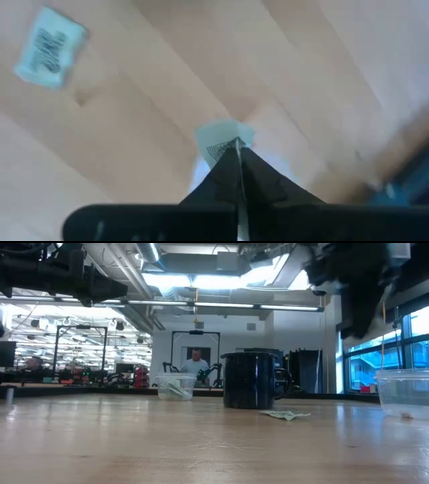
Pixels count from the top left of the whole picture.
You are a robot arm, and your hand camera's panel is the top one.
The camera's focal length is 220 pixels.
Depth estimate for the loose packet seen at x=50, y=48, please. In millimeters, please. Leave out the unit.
175
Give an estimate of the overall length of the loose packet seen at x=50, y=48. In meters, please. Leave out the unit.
0.062
